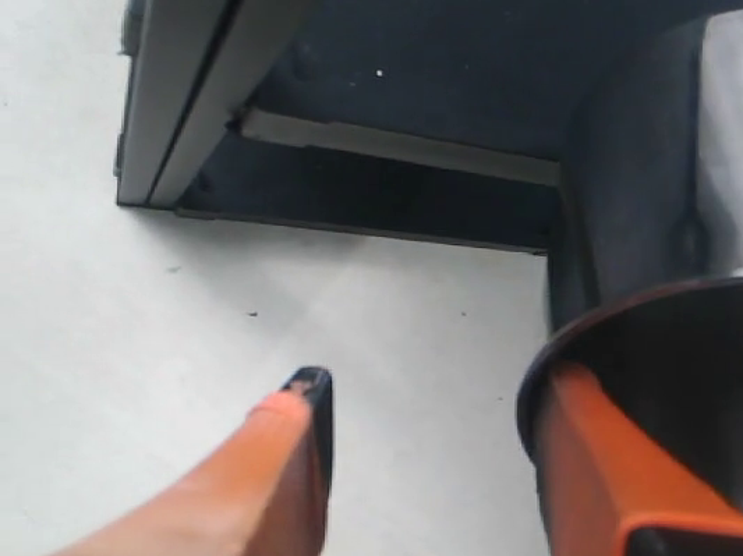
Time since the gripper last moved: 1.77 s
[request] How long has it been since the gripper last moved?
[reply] It has been 1.77 s since the gripper last moved.
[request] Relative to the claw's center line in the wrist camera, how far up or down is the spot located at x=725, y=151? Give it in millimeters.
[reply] 45 up
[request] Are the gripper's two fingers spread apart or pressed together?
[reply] Spread apart
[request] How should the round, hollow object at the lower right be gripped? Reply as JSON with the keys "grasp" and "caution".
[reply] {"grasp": "pinch the rim with one finger inside and one outside", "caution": "close gently and keep clear of the dark furniture beside it"}
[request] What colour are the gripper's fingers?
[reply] The gripper's fingers are orange with black parts.
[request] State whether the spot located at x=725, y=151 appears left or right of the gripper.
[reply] right
